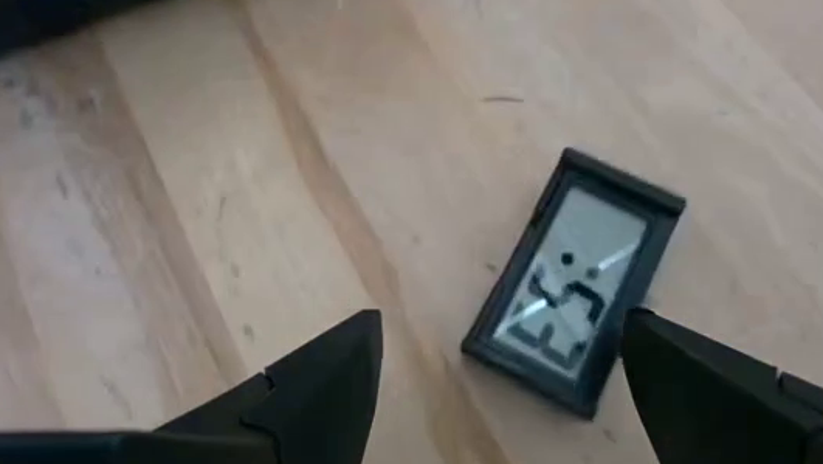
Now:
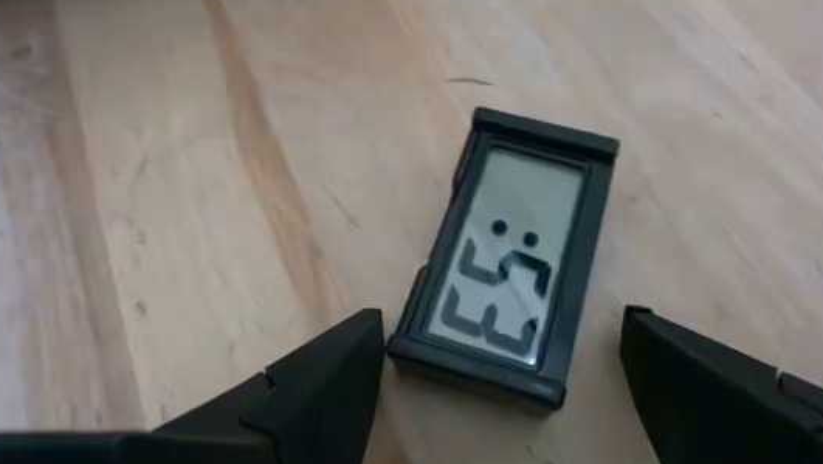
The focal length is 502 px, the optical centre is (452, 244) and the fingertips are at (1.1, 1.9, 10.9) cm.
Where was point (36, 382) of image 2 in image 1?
[174, 407]
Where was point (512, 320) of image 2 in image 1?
[564, 340]
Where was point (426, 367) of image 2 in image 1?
[492, 366]
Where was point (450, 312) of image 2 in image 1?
[515, 324]
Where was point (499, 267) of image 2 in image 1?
[562, 292]
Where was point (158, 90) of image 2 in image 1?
[219, 130]
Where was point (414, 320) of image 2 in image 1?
[485, 327]
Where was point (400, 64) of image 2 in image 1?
[435, 87]
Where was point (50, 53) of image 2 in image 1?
[113, 103]
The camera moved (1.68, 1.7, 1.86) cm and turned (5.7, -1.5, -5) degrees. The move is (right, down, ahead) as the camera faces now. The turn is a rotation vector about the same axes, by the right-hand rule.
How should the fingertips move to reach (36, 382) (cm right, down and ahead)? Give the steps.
In image 1: (174, 407)
Lens distortion: small
Without the rotation = (174, 407) rotated by (-5.7, 1.5, 5) degrees = (166, 436)
Disparity in x = 166 - 36 = 130 px
Pixels from centre = 166 - 452 = -286 px
Depth = (focal length × move right - pixels from centre × move ahead) / disparity = (502 × 1.68 - (-286) × 1.86) / 130 = (843.36 - (-531.96)) / 130 = 1375.32 / 130 = 10.6 cm
Right of the camera = (x - centre x) × depth / focal length = (36 - 452) × 10.6 / 502 = -8.8 cm
Down from the camera = (y - centre y) × depth / focal length = (382 - 244) × 10.6 / 502 = 2.9 cm
From the fingertips = (right, down, depth) - fingertips = (-8.8, 2.9, 10.6) - (1.1, 1.9, 10.9) = (-9.9, 1.0, -0.3) cm
If I closed now, would that point be between the fingertips? no
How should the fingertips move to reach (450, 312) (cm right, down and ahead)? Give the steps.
In image 1: (515, 324)
Lens distortion: small
Without the rotation = (515, 324) rotated by (-5.7, 1.5, 5) degrees = (520, 382)
Disparity in x = 520 - 450 = 70 px
Pixels from centre = 520 - 452 = 68 px
Depth = (focal length × move right - pixels from centre × move ahead) / disparity = (502 × 1.68 - 68 × 1.86) / 70 = (843.36 - 126.48) / 70 = 716.88 / 70 = 10.2 cm
Right of the camera = (x - centre x) × depth / focal length = (450 - 452) × 10.2 / 502 = 0.0 cm
Down from the camera = (y - centre y) × depth / focal length = (312 - 244) × 10.2 / 502 = 1.4 cm
From the fingertips = (right, down, depth) - fingertips = (0.0, 1.4, 10.2) - (1.1, 1.9, 10.9) = (-1.1, -0.5, -0.7) cm
If I closed now, would that point be between the fingertips? yes
